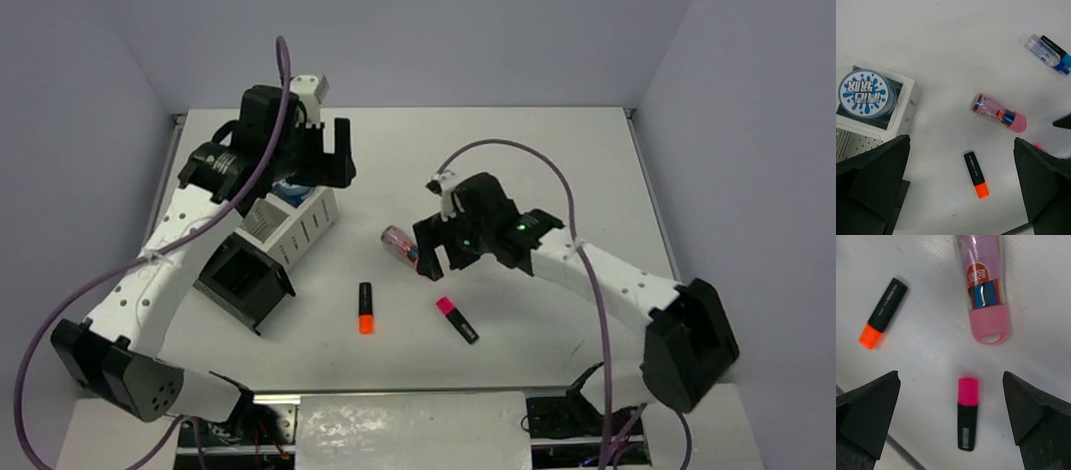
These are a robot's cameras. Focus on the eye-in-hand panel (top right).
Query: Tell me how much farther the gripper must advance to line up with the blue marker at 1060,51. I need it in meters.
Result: 0.344m
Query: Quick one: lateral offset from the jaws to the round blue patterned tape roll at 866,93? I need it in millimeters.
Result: left: 126mm
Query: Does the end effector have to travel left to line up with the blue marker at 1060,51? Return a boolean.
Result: false
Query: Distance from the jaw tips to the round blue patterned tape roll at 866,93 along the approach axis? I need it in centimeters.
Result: 9.9cm
